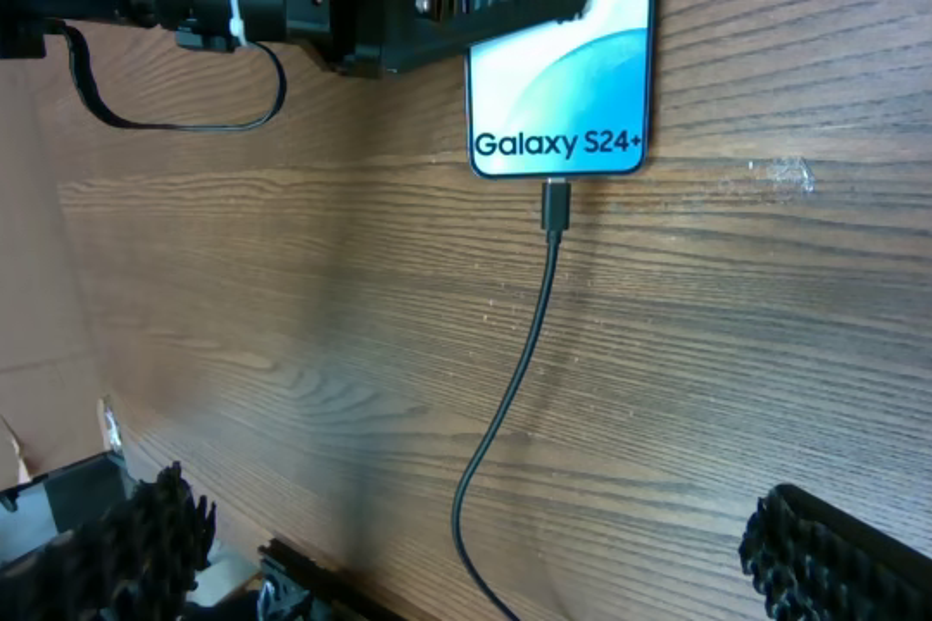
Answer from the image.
The hand-frame displacement from the fingertips to the phone is 0.03 m right, 0.06 m up and 0.18 m forward.
